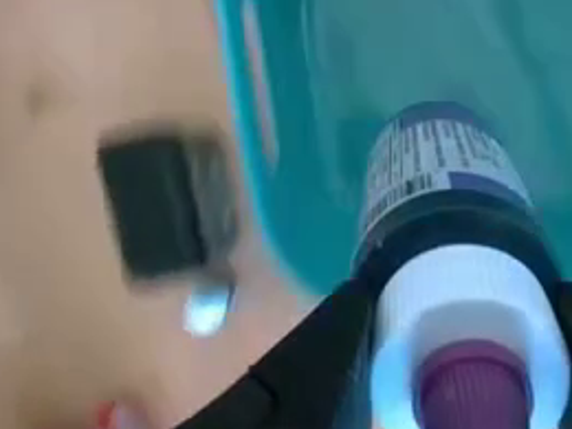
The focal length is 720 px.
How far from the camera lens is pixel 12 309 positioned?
0.36 metres

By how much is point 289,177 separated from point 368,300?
0.676 feet

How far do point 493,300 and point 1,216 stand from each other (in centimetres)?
31.4

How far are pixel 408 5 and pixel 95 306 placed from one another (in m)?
0.21

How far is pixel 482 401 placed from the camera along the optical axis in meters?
0.08

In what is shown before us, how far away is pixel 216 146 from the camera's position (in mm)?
342

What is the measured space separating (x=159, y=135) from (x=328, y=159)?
97 mm

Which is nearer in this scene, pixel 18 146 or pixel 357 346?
pixel 357 346

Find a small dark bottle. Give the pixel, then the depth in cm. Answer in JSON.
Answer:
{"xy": [447, 188], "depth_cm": 11.3}

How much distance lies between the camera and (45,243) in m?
0.36

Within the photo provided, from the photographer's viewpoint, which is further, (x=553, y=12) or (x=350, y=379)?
(x=553, y=12)

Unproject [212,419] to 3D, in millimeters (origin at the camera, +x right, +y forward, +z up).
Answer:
(-6, 68, -19)

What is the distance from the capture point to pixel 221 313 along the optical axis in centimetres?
32.5

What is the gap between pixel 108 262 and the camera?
1.172 feet

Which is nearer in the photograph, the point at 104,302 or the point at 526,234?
the point at 526,234

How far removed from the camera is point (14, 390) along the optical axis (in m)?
0.37

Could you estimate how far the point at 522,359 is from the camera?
0.285 ft

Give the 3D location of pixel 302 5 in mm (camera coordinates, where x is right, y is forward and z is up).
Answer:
(9, 334, 98)
